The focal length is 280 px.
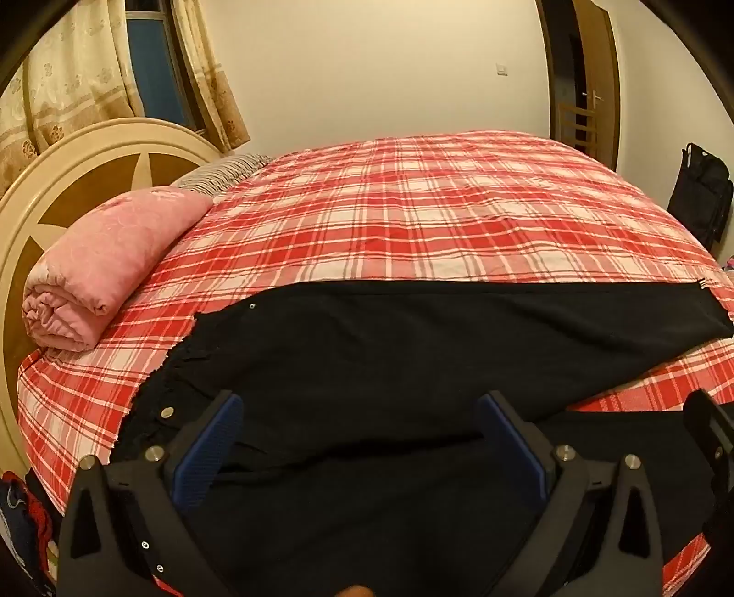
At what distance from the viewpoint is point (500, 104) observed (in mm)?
1545

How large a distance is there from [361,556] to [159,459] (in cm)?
15.3

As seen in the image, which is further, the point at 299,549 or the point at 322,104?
the point at 322,104

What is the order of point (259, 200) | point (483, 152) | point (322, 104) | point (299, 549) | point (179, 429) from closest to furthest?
point (299, 549)
point (179, 429)
point (259, 200)
point (483, 152)
point (322, 104)

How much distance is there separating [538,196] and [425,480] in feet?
1.948

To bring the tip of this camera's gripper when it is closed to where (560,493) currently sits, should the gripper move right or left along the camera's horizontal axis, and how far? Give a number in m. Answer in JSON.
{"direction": "right", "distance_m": 0.051}

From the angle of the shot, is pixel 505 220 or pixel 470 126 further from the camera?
pixel 470 126

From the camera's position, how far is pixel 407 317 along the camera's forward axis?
0.302 meters

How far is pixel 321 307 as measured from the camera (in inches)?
12.69

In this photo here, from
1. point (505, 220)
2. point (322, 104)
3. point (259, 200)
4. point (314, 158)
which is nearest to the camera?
point (505, 220)

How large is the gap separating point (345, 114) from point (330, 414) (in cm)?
198.6

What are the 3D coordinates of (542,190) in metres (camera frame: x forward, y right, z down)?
(0.501, 0.423, -0.283)

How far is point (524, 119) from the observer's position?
1.594 meters

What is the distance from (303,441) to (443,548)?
0.429 feet

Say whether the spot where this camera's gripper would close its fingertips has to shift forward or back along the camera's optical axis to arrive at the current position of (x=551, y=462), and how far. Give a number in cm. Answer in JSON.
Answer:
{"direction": "back", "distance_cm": 7.2}

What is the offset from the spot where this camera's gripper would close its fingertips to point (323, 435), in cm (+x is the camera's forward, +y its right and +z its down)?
(6.5, -2.7, 5.6)

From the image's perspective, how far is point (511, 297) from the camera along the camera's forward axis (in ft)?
0.969

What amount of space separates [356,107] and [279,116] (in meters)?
0.526

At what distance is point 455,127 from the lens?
1684 millimetres

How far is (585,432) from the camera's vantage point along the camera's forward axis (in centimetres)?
16.1

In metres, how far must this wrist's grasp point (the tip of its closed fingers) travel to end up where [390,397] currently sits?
0.104

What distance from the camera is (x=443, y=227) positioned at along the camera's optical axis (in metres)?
0.455

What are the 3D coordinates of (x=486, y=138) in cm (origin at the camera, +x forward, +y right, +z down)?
(100.9, 58.7, -80.4)

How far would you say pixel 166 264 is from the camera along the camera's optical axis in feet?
1.818

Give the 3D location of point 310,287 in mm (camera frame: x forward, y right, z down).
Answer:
(348, -61, -33)

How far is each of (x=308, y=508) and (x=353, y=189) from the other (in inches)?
25.34

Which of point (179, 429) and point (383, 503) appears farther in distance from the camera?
point (179, 429)
